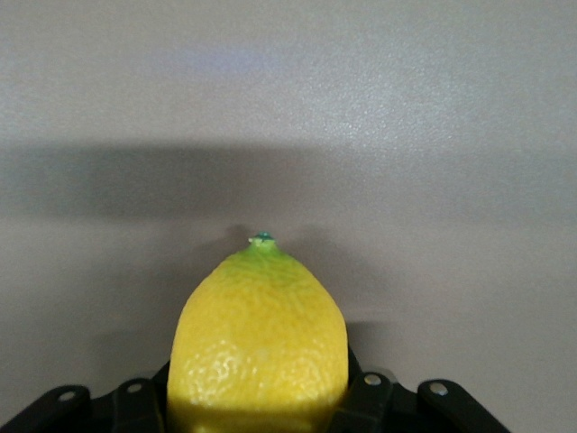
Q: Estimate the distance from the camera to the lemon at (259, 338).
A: about 0.096 metres
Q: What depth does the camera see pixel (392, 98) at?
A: about 0.136 metres
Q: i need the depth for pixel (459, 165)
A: about 0.142 metres
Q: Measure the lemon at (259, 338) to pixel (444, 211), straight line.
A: about 0.096 metres
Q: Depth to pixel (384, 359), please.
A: about 0.160 metres
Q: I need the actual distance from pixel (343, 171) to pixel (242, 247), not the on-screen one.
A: about 0.052 metres
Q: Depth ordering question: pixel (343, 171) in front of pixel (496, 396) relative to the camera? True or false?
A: true
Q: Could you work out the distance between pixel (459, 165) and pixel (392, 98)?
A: about 0.039 metres
